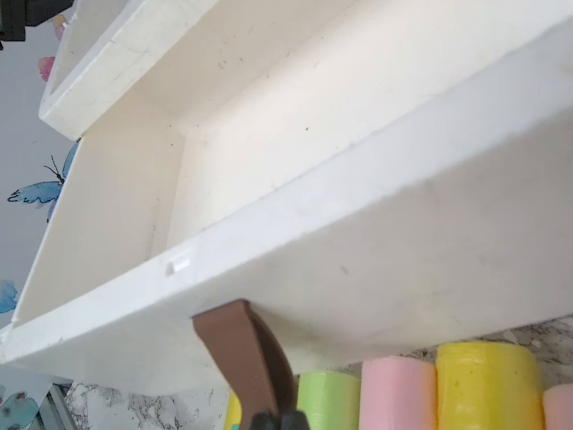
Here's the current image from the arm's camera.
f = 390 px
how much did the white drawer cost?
i can't tell its price from the photo.
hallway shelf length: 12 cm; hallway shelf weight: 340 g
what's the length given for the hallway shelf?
12 cm
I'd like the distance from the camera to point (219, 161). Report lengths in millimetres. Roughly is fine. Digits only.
232
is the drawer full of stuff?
no, it looks empty
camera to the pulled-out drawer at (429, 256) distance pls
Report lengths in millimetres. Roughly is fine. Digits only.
80
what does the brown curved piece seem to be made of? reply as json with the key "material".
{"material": "plastic"}
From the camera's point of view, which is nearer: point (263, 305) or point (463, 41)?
point (263, 305)
